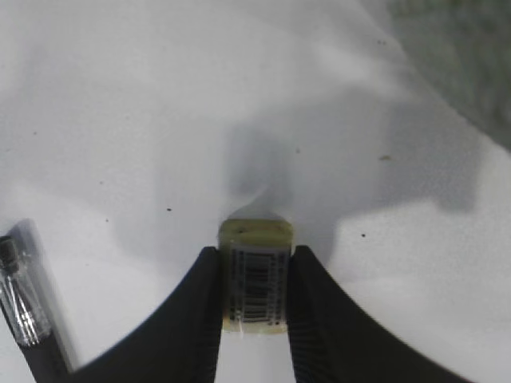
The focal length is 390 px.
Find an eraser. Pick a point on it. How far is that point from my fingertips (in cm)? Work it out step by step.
Where the fingertips would meet: pixel (253, 258), depth ≈ 12.1 cm
Eraser: pixel (255, 275), depth ≈ 11.0 cm
Forward = object depth - fingertip depth = 11.0 - 12.1 = -1.1 cm
Right of the fingertips ≈ 0.1 cm
Down from the fingertips ≈ 0.3 cm
Straight-line distance = √(forward² + right² + down²) = √((-1.1)² + 0.1² + 0.3²) = 1.1 cm
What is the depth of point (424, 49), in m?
0.101
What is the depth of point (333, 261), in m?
0.120
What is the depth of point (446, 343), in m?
0.125
